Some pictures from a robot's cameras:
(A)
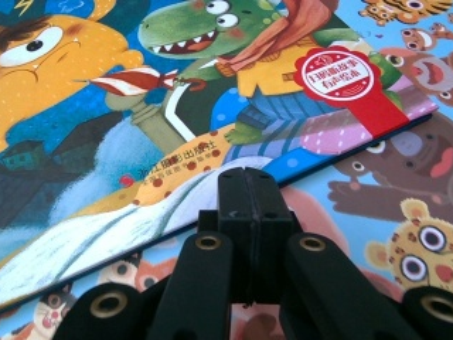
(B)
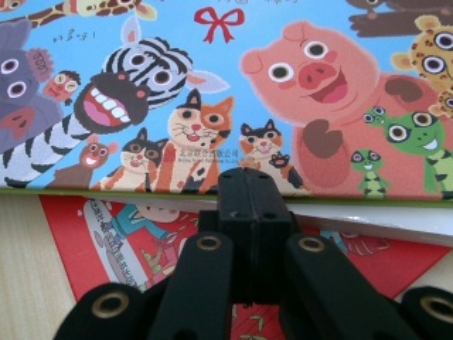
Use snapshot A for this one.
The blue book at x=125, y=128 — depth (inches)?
approximately 4.7 inches
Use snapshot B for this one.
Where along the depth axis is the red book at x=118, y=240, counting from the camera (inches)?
approximately 4.9 inches
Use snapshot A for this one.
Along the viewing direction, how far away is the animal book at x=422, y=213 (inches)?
approximately 4.4 inches
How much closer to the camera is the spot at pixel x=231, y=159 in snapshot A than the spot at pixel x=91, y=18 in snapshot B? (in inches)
1.4 inches
